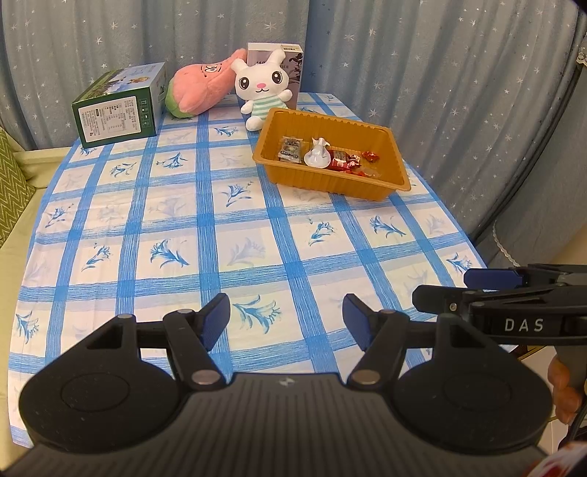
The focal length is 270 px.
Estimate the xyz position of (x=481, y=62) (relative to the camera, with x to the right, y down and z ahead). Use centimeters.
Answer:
(73.5, -64.1, 68.7)

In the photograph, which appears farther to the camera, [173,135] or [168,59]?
[168,59]

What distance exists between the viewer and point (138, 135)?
1.803 feet

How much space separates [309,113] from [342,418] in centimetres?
58.8

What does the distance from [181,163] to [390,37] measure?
2.485ft

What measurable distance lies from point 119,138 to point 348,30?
74.7 centimetres

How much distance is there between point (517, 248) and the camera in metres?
0.921

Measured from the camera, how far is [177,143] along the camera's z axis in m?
0.552

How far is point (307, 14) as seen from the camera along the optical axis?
63.2cm

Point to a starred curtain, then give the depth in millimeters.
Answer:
(440, 73), 764 millimeters

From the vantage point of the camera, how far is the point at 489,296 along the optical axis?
0.118m

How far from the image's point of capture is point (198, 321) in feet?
0.319

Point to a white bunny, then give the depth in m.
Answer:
(262, 86), 0.542 m

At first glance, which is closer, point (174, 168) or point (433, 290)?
point (433, 290)

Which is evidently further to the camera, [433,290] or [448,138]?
[448,138]

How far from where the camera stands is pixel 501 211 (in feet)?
3.565

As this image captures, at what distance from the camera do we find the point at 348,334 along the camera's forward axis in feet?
1.052

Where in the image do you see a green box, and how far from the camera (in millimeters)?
(117, 106), 480 millimeters

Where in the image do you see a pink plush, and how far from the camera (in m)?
[200, 87], 0.569 m

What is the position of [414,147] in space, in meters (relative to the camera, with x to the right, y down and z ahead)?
(0.529, -0.353, 1.017)

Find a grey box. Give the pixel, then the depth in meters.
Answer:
(293,66), 0.585 meters

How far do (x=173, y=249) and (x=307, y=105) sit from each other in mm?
595
